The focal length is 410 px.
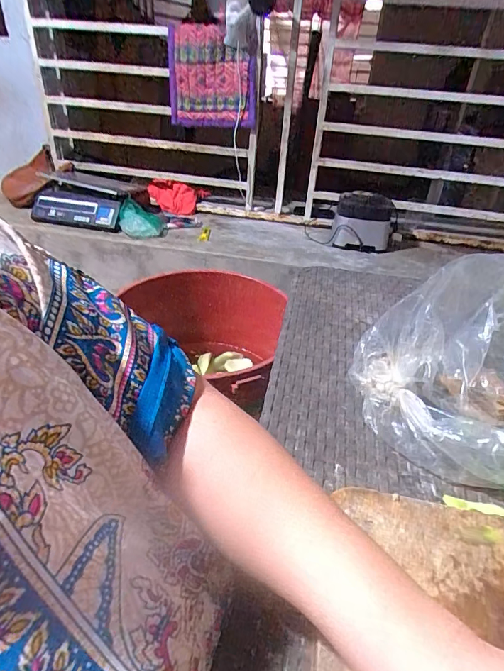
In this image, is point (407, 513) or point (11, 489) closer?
point (11, 489)

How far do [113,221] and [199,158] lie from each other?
0.431 metres

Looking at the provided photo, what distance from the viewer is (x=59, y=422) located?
202mm

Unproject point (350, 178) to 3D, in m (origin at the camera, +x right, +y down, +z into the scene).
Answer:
(0.389, -0.622, 1.604)

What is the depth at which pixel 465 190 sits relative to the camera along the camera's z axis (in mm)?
1603

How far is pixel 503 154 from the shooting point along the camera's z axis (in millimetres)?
1504

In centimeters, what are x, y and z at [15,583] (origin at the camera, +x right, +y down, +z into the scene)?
(-9.4, 9.9, 16.2)

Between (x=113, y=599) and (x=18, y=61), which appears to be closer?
(x=113, y=599)

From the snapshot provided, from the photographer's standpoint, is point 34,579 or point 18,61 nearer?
point 34,579

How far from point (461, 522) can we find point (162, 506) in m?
0.236

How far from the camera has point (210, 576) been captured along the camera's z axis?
0.256m

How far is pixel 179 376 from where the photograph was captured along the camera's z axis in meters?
0.294

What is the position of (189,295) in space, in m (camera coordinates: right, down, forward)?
(-0.182, -0.116, 1.177)

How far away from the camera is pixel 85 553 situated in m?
0.181

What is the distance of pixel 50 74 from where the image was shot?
1.494 metres

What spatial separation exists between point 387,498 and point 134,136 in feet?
5.455

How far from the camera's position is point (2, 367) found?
19.0cm

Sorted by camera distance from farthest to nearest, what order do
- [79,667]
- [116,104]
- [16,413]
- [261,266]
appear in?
[116,104] → [261,266] → [16,413] → [79,667]

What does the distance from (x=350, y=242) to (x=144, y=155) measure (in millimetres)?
900

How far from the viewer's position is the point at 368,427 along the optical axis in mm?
427

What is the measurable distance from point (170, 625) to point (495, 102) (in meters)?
1.740

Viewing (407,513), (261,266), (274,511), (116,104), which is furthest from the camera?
(116,104)

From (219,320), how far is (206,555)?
3.129ft
